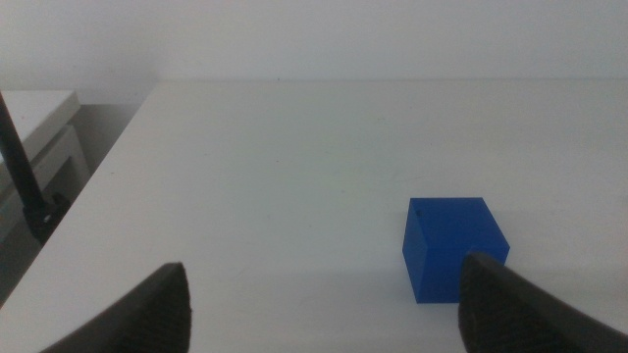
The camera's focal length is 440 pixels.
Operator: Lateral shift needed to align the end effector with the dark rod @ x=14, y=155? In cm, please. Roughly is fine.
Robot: 28 centimetres to the left.
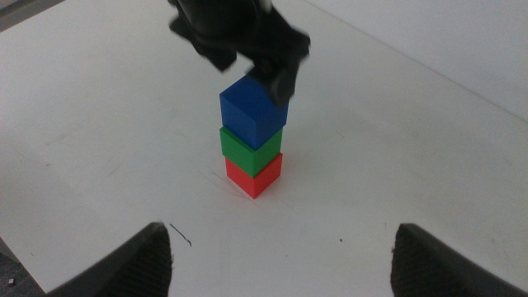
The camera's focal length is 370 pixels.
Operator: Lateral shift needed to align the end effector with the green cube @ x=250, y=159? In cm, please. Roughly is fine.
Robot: 2 centimetres to the left.
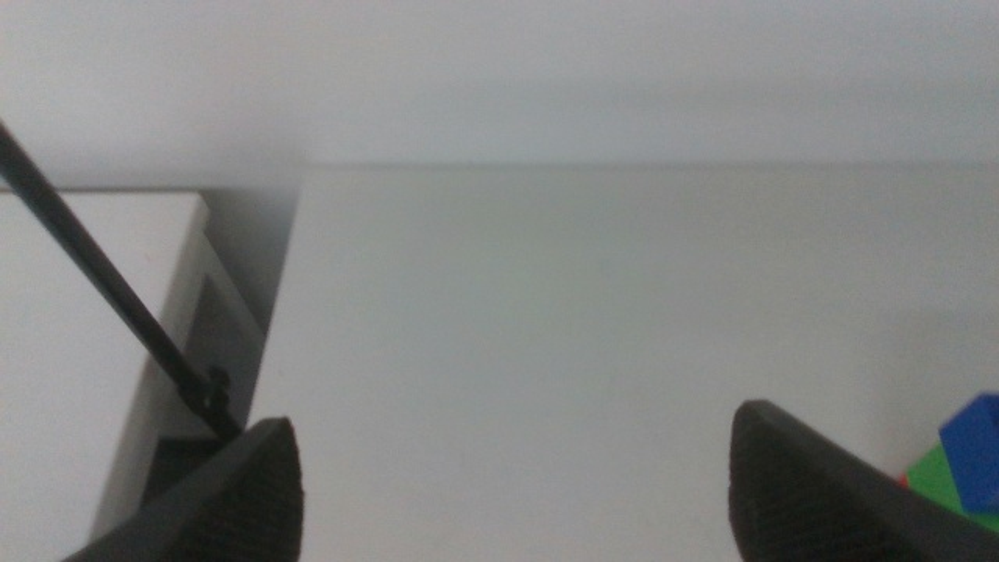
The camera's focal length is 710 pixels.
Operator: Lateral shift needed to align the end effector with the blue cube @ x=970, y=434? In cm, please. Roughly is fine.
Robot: 26 centimetres to the right.
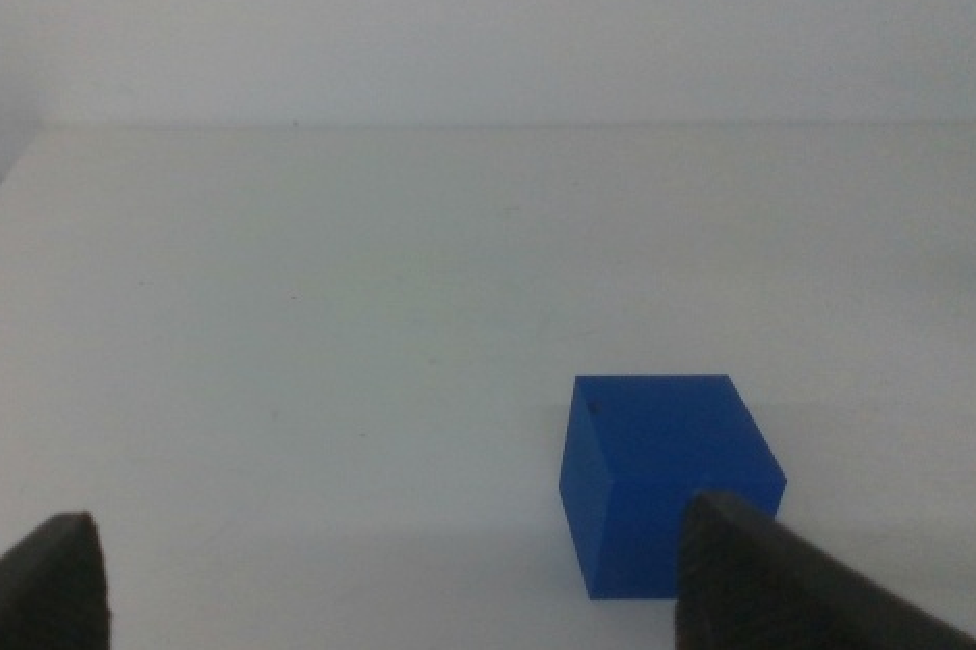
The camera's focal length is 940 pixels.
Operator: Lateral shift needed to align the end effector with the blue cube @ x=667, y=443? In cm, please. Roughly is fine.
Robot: 8 centimetres to the right.
